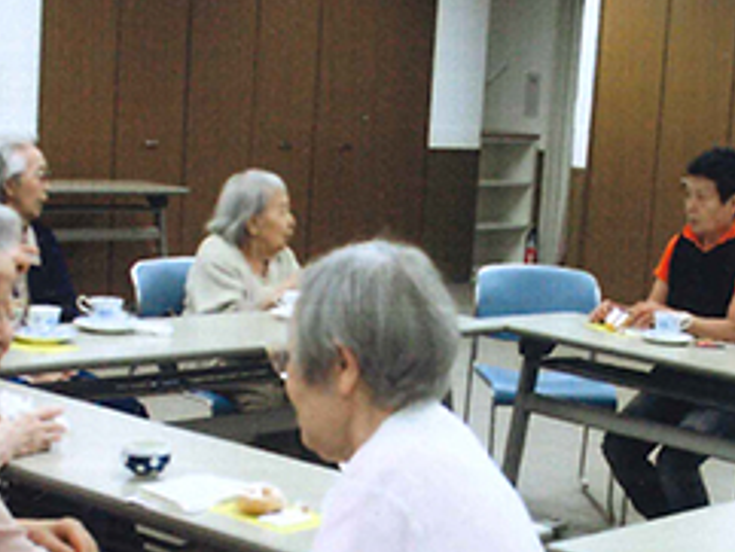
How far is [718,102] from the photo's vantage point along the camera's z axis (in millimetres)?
10063

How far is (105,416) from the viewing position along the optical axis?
3.82 metres

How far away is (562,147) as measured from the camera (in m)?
13.0

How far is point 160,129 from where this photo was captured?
1020 centimetres

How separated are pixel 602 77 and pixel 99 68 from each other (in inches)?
122

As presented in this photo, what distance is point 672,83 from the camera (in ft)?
33.6

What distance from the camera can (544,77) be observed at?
42.4 ft

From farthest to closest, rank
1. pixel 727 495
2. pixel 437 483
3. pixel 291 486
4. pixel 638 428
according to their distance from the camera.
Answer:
pixel 727 495, pixel 638 428, pixel 291 486, pixel 437 483

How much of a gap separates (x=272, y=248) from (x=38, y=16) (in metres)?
4.39

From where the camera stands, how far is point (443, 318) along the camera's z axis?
7.15 ft

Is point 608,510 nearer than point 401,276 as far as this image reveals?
No

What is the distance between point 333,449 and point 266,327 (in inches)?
117

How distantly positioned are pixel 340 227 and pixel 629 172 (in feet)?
6.62

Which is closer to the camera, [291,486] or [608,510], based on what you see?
[291,486]

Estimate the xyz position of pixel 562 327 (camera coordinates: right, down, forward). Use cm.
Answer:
(66, 17, 561)

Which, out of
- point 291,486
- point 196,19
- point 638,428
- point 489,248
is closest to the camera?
point 291,486

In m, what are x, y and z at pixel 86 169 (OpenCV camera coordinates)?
(-1.59, -0.60, 9.88)

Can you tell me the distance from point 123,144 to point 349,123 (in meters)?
1.75

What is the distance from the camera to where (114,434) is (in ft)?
11.9

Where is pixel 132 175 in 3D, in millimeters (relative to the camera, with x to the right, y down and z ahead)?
(-1368, -583, 10116)

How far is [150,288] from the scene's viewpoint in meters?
5.91

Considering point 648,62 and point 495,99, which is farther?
point 495,99

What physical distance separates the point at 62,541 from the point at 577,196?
8.22 metres
